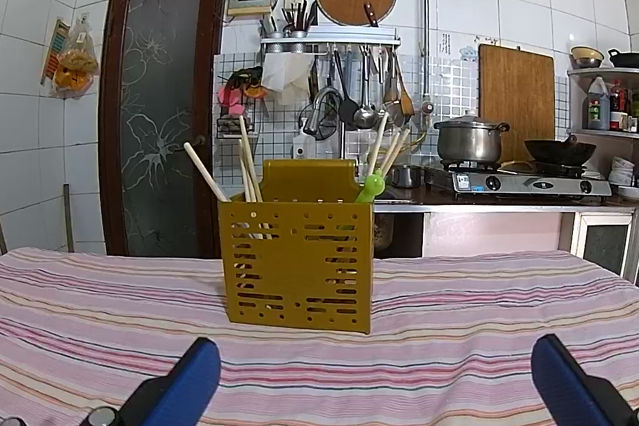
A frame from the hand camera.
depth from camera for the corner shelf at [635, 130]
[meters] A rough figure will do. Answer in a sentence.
The distance between the lens and the corner shelf at [635, 130] is 1.49 m.
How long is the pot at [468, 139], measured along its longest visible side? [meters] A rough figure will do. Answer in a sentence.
End to end, the pot at [468, 139] spans about 0.23 m.
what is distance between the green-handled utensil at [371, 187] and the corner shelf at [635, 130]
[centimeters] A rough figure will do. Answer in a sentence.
In the real scene, the green-handled utensil at [371, 187] and the corner shelf at [635, 130] are separated by 177 cm, point to point.
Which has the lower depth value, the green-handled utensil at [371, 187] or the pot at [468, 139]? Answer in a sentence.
Of the green-handled utensil at [371, 187] and the pot at [468, 139], the shallower in depth is the green-handled utensil.
